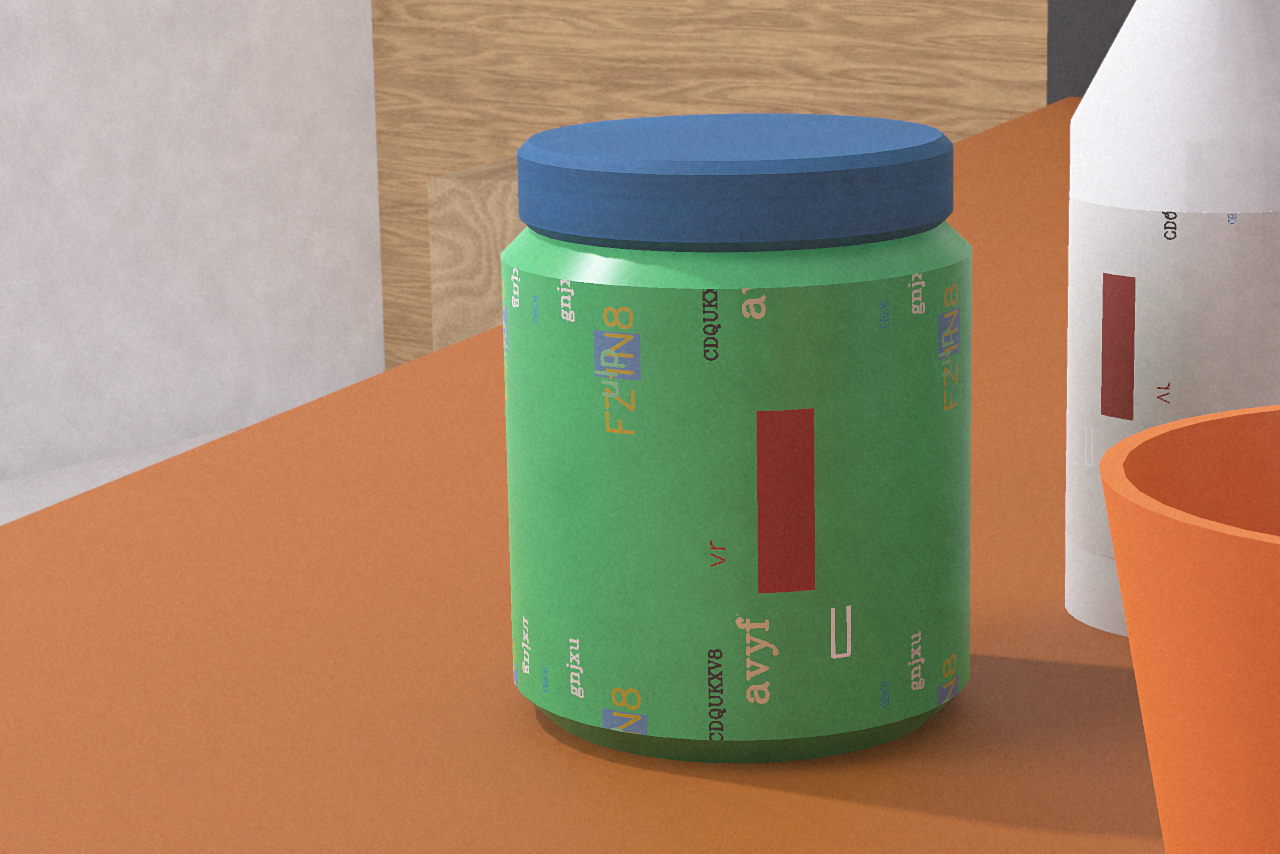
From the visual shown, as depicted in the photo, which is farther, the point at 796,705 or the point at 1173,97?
the point at 1173,97

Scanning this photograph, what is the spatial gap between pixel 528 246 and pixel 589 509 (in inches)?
1.84

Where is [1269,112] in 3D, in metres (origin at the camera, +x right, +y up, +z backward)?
(0.116, 0.058, -0.537)

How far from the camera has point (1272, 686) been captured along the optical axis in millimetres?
340

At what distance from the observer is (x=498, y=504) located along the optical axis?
0.678 meters

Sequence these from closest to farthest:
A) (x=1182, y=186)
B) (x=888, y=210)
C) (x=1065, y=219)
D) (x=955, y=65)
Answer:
(x=888, y=210)
(x=1182, y=186)
(x=1065, y=219)
(x=955, y=65)

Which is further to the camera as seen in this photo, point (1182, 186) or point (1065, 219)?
point (1065, 219)

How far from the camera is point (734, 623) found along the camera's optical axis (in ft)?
1.581

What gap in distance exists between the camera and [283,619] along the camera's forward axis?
1.922 ft

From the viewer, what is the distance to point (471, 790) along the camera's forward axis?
1.583 ft

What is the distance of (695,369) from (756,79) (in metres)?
3.741

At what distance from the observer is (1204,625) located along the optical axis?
0.346m

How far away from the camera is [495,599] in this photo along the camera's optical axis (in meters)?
0.597

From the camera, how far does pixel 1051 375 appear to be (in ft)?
2.672

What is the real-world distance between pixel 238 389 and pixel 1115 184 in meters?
4.082

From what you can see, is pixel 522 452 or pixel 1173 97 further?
pixel 1173 97

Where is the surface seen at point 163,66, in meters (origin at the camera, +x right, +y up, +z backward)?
(-0.713, 0.540, -4.373)

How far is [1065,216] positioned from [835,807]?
2.212 feet

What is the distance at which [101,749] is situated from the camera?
507 millimetres

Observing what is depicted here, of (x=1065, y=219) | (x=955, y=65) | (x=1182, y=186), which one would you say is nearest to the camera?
(x=1182, y=186)

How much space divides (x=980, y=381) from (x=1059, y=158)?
504 mm

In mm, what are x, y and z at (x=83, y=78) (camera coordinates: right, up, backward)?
(-812, 509, -4264)
